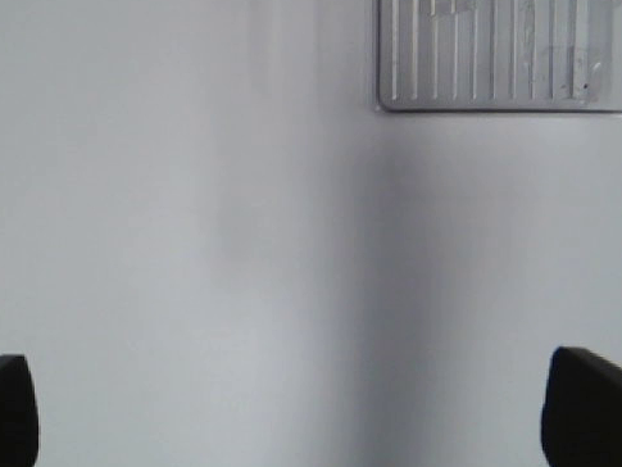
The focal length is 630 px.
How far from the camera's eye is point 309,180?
1.202ft

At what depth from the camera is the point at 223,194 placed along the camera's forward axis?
365 mm

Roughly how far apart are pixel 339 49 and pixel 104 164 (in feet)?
0.493

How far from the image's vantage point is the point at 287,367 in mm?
370

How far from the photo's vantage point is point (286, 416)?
1.218ft

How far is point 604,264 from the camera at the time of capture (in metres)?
0.374

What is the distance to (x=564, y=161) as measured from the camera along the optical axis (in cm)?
37.1

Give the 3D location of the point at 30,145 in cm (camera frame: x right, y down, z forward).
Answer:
(-16.1, -5.0, 35.9)

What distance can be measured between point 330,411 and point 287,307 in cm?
6.6

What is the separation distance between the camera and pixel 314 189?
367 mm

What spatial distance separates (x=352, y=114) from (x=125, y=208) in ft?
0.465

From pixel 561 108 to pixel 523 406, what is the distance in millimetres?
173

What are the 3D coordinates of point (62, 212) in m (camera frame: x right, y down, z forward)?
(-0.144, -0.012, 0.362)

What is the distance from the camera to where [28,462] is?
4.54 inches

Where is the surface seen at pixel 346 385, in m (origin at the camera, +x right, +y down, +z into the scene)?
(0.021, 0.089, 0.372)

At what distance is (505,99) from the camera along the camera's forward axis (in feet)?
1.207

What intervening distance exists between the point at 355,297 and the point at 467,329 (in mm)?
67

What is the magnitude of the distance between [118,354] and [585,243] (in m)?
0.278
